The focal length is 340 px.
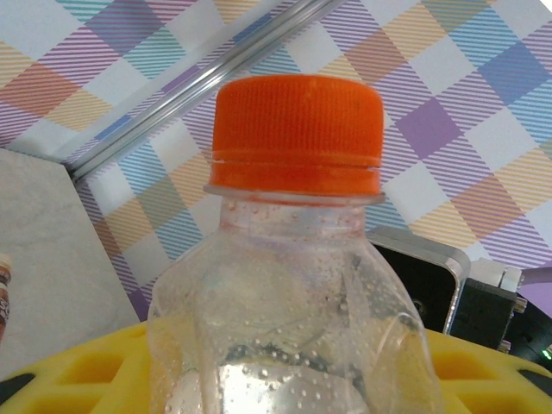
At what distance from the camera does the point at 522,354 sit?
170 millimetres

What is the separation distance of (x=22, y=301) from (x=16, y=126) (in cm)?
30.3

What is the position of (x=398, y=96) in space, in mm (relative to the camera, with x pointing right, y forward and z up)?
(245, 651, 216)

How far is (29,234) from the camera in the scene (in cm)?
51.3

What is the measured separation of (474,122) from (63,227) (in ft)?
2.51

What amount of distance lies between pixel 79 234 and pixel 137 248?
131 millimetres

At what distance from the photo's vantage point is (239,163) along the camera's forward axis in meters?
0.07

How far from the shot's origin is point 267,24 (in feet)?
2.21

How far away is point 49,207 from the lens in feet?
1.92

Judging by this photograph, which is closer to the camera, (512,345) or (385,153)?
(512,345)

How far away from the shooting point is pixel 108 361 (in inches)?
2.74

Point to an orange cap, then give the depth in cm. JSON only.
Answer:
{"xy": [297, 129], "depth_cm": 6.6}

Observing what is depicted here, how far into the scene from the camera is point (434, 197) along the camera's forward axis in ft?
2.05

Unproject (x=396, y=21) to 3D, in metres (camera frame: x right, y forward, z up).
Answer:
(0.247, 0.662, 0.369)

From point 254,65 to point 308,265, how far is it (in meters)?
0.71

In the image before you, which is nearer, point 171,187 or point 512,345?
point 512,345

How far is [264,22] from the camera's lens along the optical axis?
67.1cm
